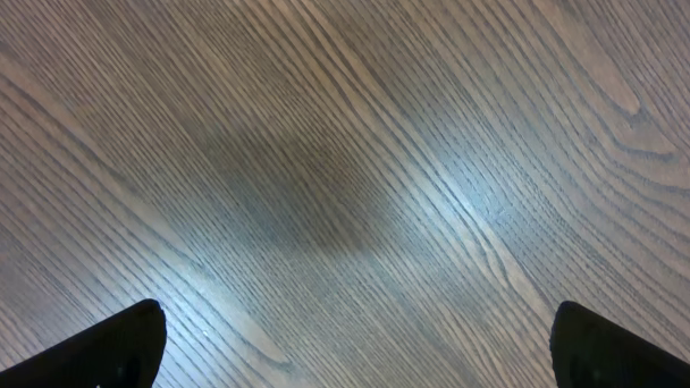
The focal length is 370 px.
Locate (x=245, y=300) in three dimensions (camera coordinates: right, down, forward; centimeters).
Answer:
(-6.5, 7.0, 24.4)

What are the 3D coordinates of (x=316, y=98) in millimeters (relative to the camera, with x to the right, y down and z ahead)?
(-18, -59, 227)

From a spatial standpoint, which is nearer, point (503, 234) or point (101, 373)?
point (101, 373)

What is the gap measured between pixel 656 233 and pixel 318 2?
0.264 metres

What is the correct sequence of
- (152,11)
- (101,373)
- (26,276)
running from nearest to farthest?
(101,373), (152,11), (26,276)

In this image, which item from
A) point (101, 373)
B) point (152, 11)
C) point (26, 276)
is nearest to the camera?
point (101, 373)

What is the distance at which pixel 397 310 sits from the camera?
9.63 inches

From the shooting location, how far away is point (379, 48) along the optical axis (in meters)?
0.223

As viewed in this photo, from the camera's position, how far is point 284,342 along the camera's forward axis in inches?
9.77

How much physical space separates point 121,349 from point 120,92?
0.202 m

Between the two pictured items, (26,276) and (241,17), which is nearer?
(241,17)

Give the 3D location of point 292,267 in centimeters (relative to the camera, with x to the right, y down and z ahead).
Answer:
(-3.4, 4.8, 24.1)

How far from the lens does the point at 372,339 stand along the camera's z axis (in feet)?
0.812

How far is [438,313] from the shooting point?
0.245 metres

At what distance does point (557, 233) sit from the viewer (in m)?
0.237

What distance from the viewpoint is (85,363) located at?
6.6 centimetres

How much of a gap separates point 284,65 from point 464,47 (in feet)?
0.364

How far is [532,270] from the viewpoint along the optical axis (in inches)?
9.48

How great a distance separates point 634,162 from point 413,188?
0.474 ft

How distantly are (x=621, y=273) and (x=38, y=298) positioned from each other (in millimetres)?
388

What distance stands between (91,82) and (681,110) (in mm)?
370

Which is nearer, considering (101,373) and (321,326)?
(101,373)

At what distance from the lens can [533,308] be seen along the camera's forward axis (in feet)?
0.801
